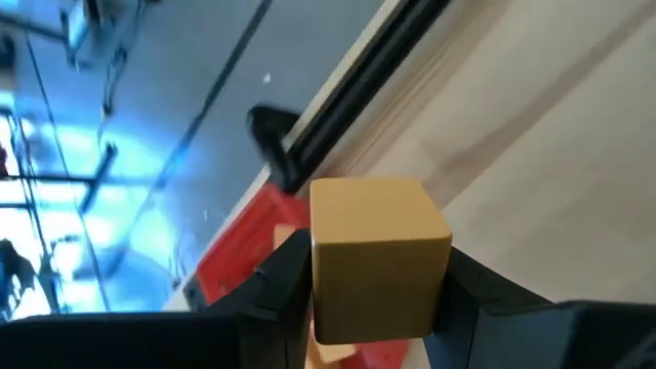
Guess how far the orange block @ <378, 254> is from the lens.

2.8 inches

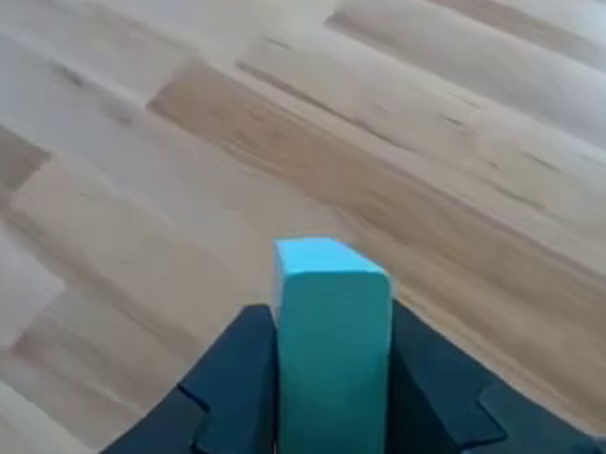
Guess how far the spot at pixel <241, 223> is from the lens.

10.9 inches

